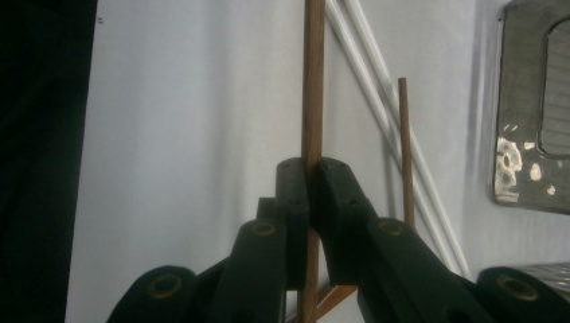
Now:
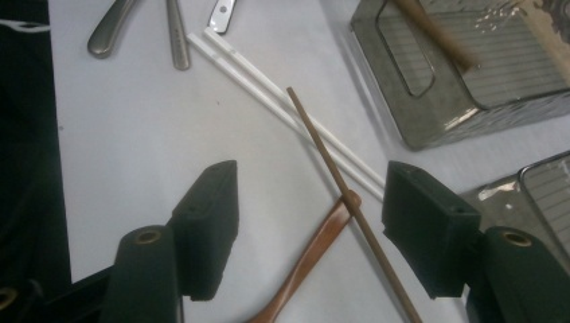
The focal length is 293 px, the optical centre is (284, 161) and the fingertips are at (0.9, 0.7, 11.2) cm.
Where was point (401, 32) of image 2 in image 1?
out of view
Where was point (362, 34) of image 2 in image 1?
[512, 31]
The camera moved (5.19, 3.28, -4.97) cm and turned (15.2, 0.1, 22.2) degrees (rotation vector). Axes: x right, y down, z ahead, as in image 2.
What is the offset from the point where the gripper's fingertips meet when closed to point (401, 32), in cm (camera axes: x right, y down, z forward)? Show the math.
In image 1: out of view, so can't triangulate
Estimated depth ~ 23.0 cm
Right of the camera = (x - centre x) * depth / focal length = (401 - 284) * 23.0 / 293 = 9.2 cm
Down from the camera = (y - centre y) * depth / focal length = (32 - 161) * 23.0 / 293 = -10.1 cm
From the fingertips = (right, down, depth) - fingertips = (9.2, -10.1, 23.0) - (0.9, 0.7, 11.2) = (8.3, -10.8, 11.8) cm
Would closing now pinch that exact spot? no
